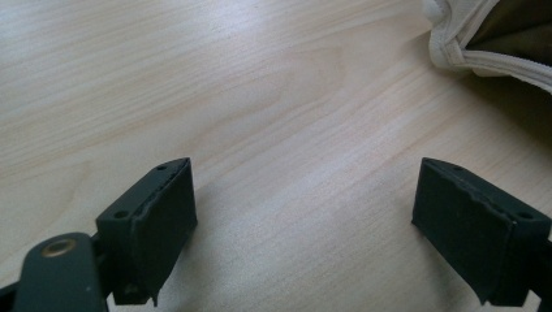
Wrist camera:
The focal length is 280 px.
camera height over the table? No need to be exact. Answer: It's 0.11 metres up.
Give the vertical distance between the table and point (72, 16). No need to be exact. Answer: Its height is 0.00 metres.
